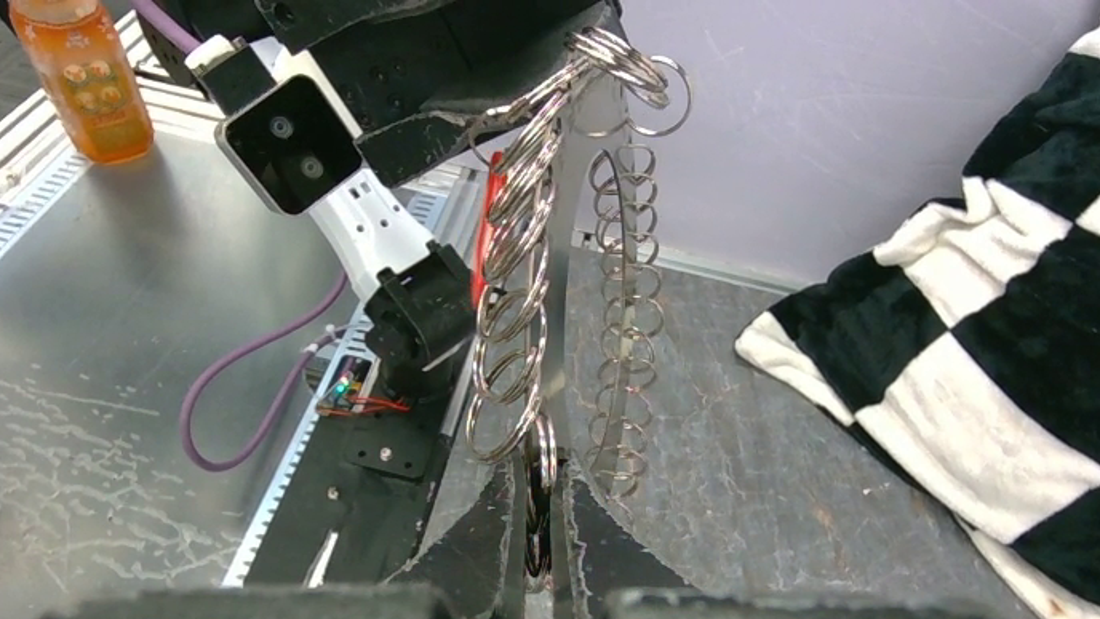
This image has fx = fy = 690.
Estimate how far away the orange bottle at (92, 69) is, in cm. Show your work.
Actual size ≈ 8.2 cm
Edge pixels: (47, 92), (125, 54)
Apparent size = sqrt((125 - 47)^2 + (92 - 54)^2) = 87 px
Depth = focal length * actual size / apparent size = 690 * 8.2 / 87 = 65.0 cm
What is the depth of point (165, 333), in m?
0.626
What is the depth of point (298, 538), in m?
0.532
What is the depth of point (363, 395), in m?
0.609
